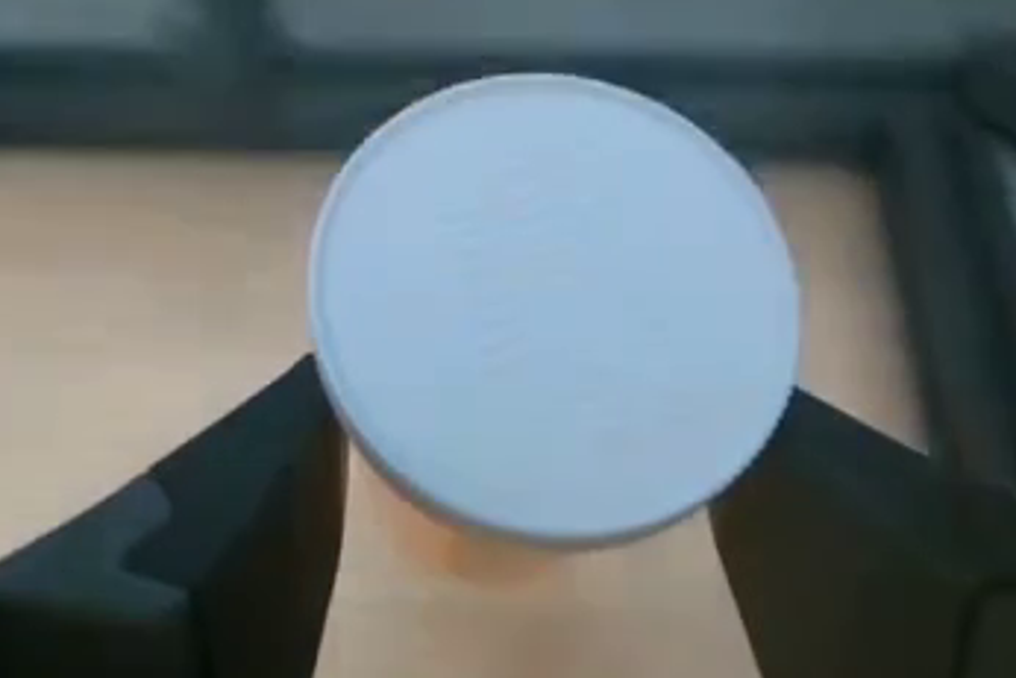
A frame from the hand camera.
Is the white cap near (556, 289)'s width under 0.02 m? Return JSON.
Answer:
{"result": false}
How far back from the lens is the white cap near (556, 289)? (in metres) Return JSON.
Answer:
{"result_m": 0.084}
